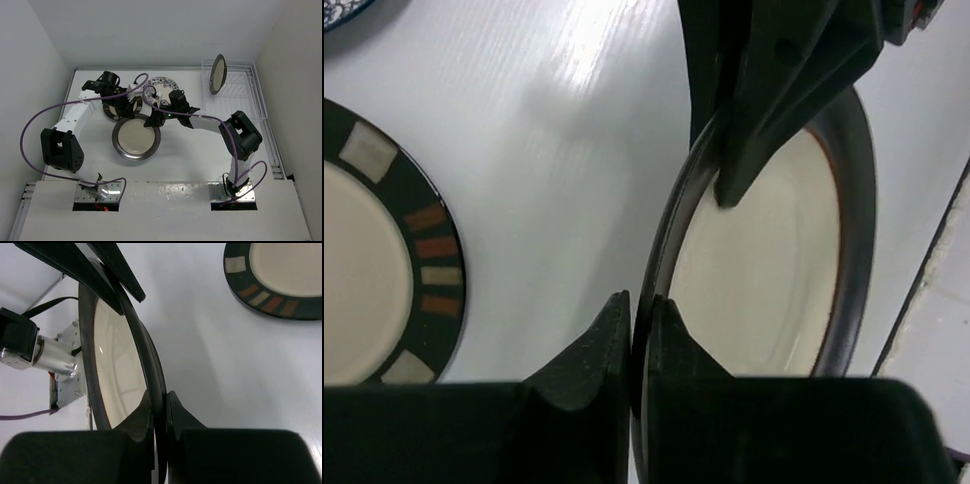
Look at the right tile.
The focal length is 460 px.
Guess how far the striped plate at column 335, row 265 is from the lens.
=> 11.1 inches from the camera.
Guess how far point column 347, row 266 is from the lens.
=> 11.1 inches from the camera.
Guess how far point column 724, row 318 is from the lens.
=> 8.1 inches from the camera.
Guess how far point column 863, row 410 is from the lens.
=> 1.2 inches from the camera.
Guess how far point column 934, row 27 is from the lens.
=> 13.3 inches from the camera.
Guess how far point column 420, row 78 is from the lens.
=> 11.1 inches from the camera.
